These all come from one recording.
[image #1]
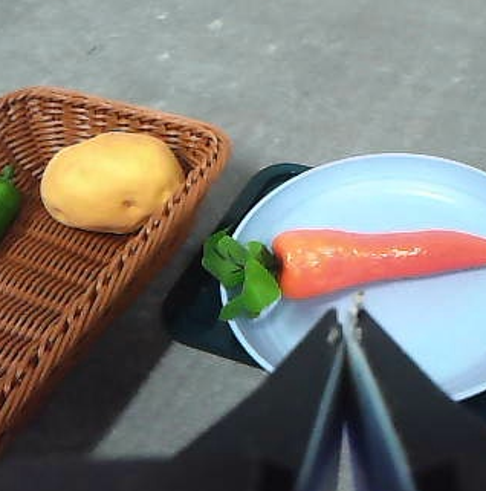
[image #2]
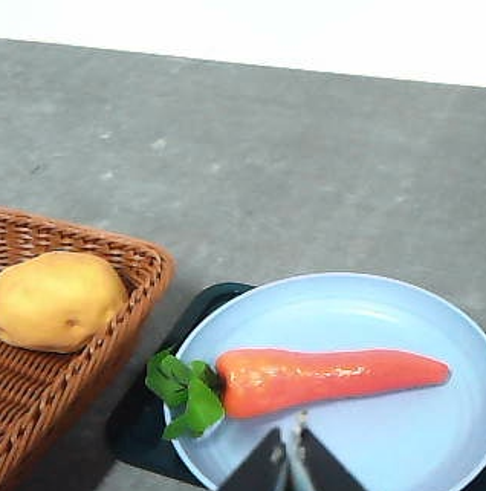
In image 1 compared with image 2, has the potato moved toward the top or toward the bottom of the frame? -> Toward the top
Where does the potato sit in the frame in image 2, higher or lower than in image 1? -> Lower
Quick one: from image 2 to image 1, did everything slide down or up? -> Up
